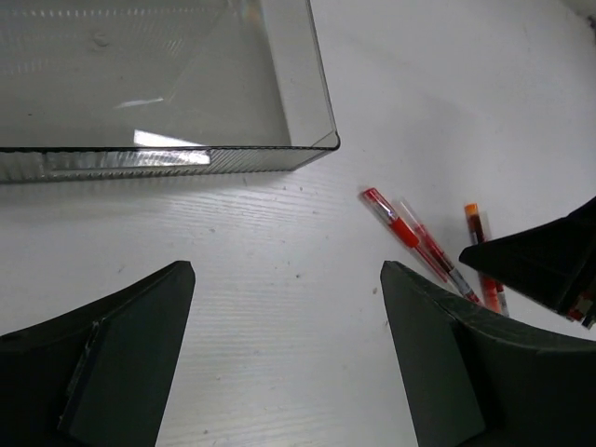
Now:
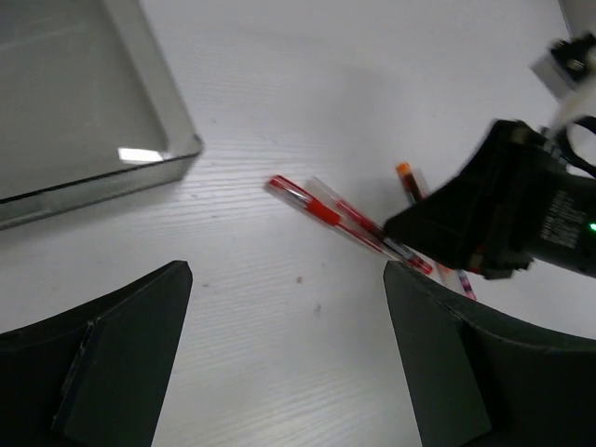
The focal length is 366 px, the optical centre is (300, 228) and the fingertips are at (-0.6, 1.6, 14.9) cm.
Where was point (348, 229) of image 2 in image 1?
[422, 254]
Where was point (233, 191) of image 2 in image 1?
[333, 193]
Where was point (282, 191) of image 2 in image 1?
[374, 203]
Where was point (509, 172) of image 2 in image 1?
out of view
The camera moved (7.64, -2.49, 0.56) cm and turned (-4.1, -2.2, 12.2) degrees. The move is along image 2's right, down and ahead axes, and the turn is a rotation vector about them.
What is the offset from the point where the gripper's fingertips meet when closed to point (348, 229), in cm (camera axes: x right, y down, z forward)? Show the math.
Match in image 1: (422, 254)
Lens distortion: small
With the camera's turn undone = (422, 254) rotated by (4.1, 2.2, -12.2) degrees = (438, 200)
Shift in x = 438 − 348 = 90 px
Pixels from centre = 438 − 300 = 138 px
Depth = (focal length × move right − pixels from centre × move ahead) ÷ shift = (366 × 7.64 − 138 × 0.56) ÷ 90 = (2796.24 − 77.28) ÷ 90 = 2718.96 ÷ 90 = 30.2 cm
Right of the camera = (x − centre x) × depth ÷ focal length = (348 − 300) × 30.2 ÷ 366 = 4.0 cm
Down from the camera = (y − centre y) × depth ÷ focal length = (229 − 228) × 30.2 ÷ 366 = 0.1 cm
Offset = (right, down, depth) − fingertips = (4.0, 0.1, 30.2) − (-0.6, 1.6, 14.9) = (4.6, -1.5, 15.3) cm
Between the fingers? no
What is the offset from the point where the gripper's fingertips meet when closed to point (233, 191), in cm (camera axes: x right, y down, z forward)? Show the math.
Match in image 1: (333, 193)
Lens distortion: small
With the camera's turn undone = (333, 193) rotated by (4.1, 2.2, -12.2) degrees = (336, 159)
Shift in x = 336 − 233 = 103 px
Pixels from centre = 336 − 300 = 36 px
Depth = (focal length × move right − pixels from centre × move ahead) ÷ shift = (366 × 7.64 − 36 × 0.56) ÷ 103 = (2796.24 − 20.16) ÷ 103 = 2776.08 ÷ 103 = 27.0 cm
Right of the camera = (x − centre x) × depth ÷ focal length = (233 − 300) × 27.0 ÷ 366 = -4.9 cm
Down from the camera = (y − centre y) × depth ÷ focal length = (191 − 228) × 27.0 ÷ 366 = -2.7 cm
Offset = (right, down, depth) − fingertips = (-4.9, -2.7, 27.0) − (-0.6, 1.6, 14.9) = (-4.3, -4.3, 12.1) cm
Between the fingers? no
